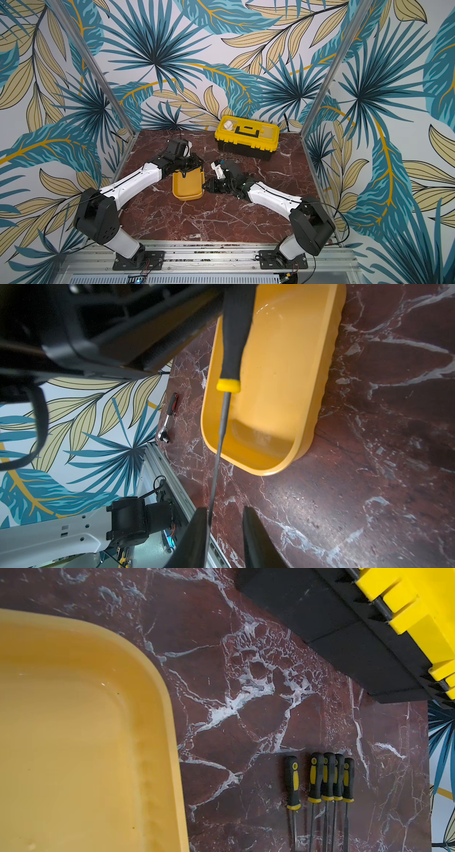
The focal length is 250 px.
estimated 3D distance, pixel (88, 612) to pixel (172, 596): 72 millimetres
pixel (408, 575) range from camera: 179 millimetres
camera-to-pixel (176, 634) distance: 252 millimetres
pixel (228, 773) or pixel (88, 612) farther away: pixel (228, 773)
proximity winner pixel (172, 596) vs pixel (98, 682): pixel (98, 682)
pixel (228, 773) → pixel (408, 575) length: 231 millimetres
pixel (450, 658) camera range: 234 millimetres
